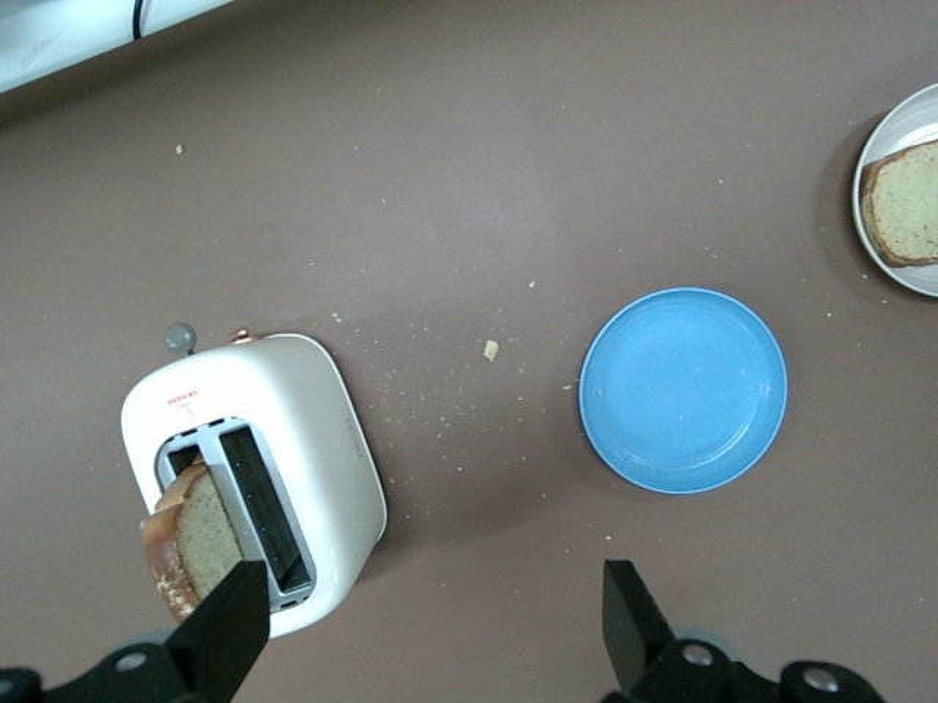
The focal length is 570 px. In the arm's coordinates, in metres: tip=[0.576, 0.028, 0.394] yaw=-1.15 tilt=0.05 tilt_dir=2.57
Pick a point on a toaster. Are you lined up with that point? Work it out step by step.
Toaster: pixel (258, 403)
Spot straight below the gripper: (479, 374)
Error right in the picture ≈ -0.153 m
Error up in the picture ≈ 0.005 m (measured parallel to the ground, though from here the point appears below the landing spot)
Picture right, in the arm's axes = (cos(yaw), sin(yaw)) = (cos(-1.15), sin(-1.15)) = (0.408, -0.913)
Picture up, in the arm's axes = (-sin(yaw), cos(yaw)) = (0.913, 0.408)
Move = error right × picture right + error up × picture up = -0.153 × (0.408, -0.913) + 0.005 × (0.913, 0.408) = (-0.058, 0.142) m
New position = tip + move = (0.576, 0.028) + (-0.058, 0.142) = (0.518, 0.170) m
Distance to move = √((-0.058)² + 0.142²) = 0.153 m
Lined up (within 0.02 m)? 0.153 ≥ 0.02, so no
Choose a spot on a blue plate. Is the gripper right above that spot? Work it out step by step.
Blue plate: pixel (682, 380)
Spot straight below the gripper: (479, 374)
Error right in the picture ≈ 0.199 m
Error up in the picture ≈ -0.008 m
Picture right, in the arm's axes = (cos(yaw), sin(yaw)) = (cos(-1.15), sin(-1.15)) = (0.408, -0.913)
Picture up, in the arm's axes = (-sin(yaw), cos(yaw)) = (0.913, 0.408)
Move = error right × picture right + error up × picture up = 0.199 × (0.408, -0.913) + (-0.008) × (0.913, 0.408) = (0.074, -0.185) m
New position = tip + move = (0.576, 0.028) + (0.074, -0.185) = (0.650, -0.157) m
Distance to move = √(0.074² + (-0.185)²) = 0.199 m
Lined up (within 0.02 m)? 0.199 ≥ 0.02, so no
